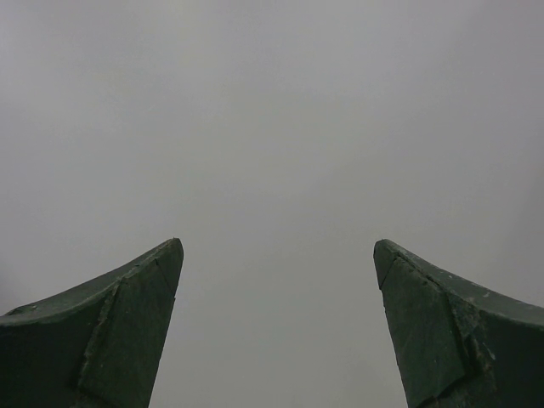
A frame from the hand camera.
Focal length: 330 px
- camera distance point (77, 34) minus point (444, 306): 30.0 cm.
- camera range to point (347, 76): 38.6 cm.
- point (347, 76)–point (264, 25) distance: 11.6 cm.
